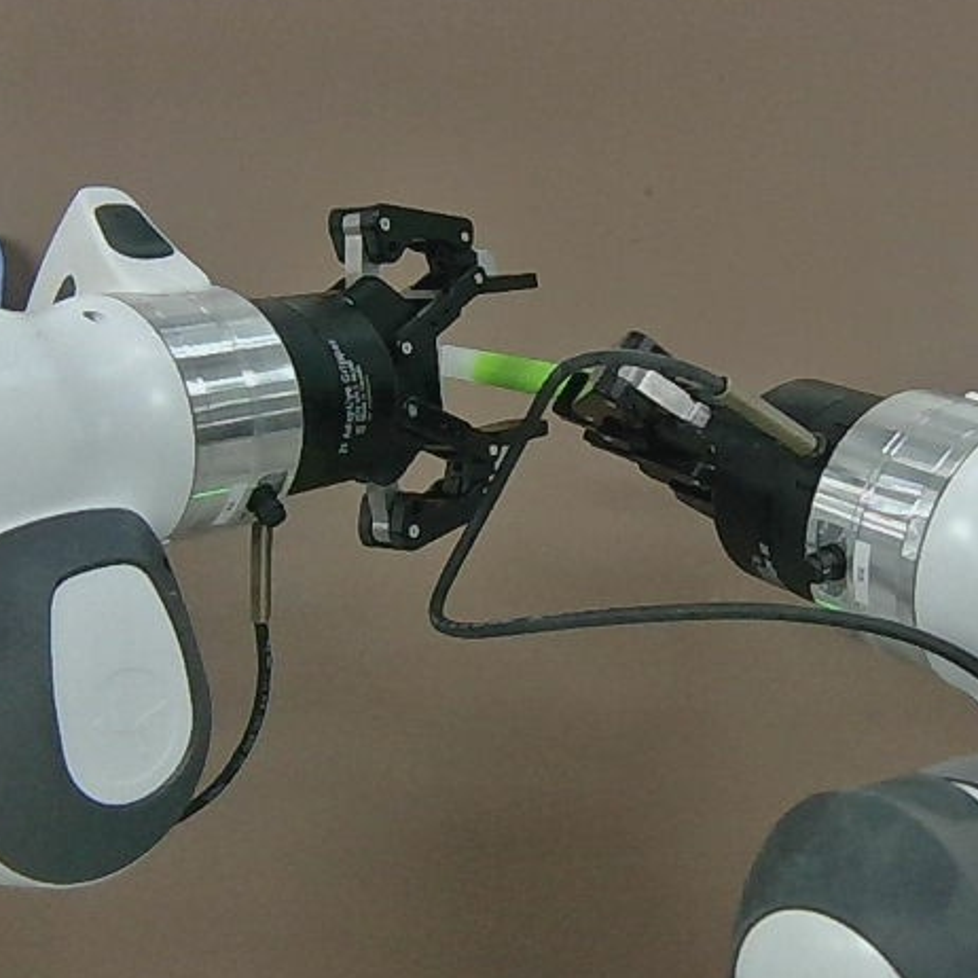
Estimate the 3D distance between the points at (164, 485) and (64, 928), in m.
0.48
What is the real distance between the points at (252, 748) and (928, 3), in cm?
62.3
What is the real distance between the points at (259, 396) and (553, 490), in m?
0.39
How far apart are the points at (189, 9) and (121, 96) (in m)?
0.07
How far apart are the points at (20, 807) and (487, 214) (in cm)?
55.5
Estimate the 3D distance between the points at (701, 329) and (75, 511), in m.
0.51
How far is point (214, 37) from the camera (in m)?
0.92
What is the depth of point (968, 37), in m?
0.93
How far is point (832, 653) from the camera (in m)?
0.86
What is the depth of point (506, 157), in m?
0.91
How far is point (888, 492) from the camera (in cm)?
44.1
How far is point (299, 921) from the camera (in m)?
0.84
